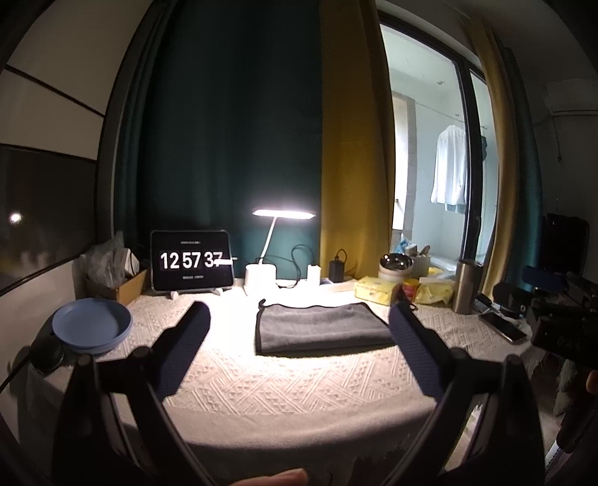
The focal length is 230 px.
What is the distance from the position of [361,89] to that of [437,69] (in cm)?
257.0

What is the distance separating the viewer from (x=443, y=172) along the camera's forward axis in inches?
70.30

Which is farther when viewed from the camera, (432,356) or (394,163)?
(394,163)

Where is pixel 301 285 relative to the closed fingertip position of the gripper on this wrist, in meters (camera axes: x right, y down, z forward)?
(0.013, 0.103, 0.598)

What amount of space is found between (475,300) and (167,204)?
1.012 metres

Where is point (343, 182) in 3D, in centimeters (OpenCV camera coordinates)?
(15.4, -19.9, 73.0)

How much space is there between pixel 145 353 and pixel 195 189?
0.661 m

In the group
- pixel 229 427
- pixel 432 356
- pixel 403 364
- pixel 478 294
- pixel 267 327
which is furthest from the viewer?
pixel 478 294

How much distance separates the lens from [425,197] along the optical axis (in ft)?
7.778

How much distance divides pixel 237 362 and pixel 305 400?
0.139m

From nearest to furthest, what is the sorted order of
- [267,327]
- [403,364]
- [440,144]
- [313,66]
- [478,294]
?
[403,364], [267,327], [478,294], [313,66], [440,144]

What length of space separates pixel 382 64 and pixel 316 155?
0.440 m

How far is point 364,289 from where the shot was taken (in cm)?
64.7

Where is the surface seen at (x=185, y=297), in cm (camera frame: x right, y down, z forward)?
(-30.3, 15.1, 56.0)

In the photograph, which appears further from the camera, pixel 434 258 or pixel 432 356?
pixel 434 258

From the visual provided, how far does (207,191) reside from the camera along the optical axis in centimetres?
65.7

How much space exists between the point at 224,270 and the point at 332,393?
1.568 feet

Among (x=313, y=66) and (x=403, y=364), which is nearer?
(x=403, y=364)

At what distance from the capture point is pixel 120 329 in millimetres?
340

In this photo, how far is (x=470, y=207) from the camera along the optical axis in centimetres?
101.7

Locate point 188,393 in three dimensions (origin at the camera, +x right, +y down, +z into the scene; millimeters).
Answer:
(-157, 219, 252)

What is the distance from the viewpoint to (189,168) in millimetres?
619

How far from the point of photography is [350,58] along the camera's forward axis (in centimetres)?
58.4

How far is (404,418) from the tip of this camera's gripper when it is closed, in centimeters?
27.4

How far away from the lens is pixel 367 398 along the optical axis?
27.5cm

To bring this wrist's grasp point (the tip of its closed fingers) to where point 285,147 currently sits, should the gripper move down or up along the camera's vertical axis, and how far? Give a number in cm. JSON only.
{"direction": "up", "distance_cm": 32.4}

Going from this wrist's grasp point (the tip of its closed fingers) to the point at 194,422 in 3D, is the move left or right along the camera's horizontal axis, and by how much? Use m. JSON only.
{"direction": "left", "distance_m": 0.131}
